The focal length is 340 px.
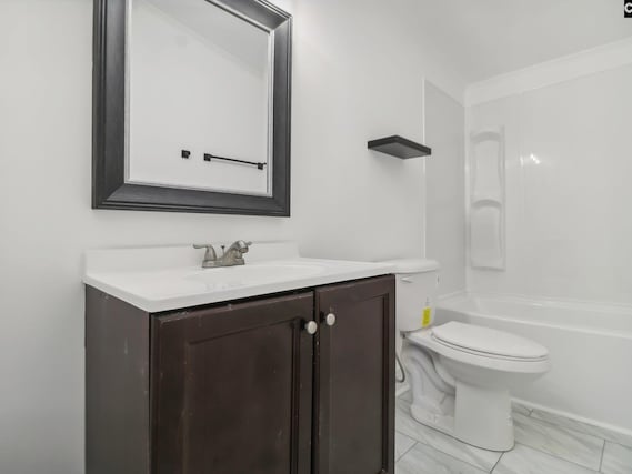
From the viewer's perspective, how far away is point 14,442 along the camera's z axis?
0.84 meters

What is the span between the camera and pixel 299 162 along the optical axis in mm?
1553

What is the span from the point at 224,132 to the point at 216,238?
40 cm

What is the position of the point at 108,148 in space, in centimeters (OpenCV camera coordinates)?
(-59, -25, 95)

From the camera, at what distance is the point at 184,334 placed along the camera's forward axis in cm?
65

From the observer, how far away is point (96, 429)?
89 centimetres

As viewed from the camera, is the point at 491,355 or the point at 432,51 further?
the point at 432,51

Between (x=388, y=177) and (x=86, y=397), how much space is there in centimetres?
177

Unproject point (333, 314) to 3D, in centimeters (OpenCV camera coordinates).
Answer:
(5, 22, 96)

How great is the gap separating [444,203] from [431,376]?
1.34 metres

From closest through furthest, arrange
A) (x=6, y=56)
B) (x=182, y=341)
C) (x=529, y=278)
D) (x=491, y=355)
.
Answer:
(x=182, y=341) → (x=6, y=56) → (x=491, y=355) → (x=529, y=278)

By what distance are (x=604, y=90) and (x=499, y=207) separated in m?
1.00

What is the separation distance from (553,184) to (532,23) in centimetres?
112

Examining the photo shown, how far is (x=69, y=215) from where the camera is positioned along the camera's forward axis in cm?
91

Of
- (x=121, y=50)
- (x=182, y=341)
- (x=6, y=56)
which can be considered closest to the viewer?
(x=182, y=341)

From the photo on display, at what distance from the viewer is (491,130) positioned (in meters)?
2.86

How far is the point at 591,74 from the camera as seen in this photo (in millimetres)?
2501

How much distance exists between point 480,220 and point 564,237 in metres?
0.58

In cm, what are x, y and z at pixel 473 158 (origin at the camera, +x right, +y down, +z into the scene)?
(134, -67, 299)

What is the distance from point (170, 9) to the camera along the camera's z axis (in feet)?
3.62

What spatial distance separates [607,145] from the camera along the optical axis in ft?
8.05

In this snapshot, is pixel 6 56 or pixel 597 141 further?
pixel 597 141
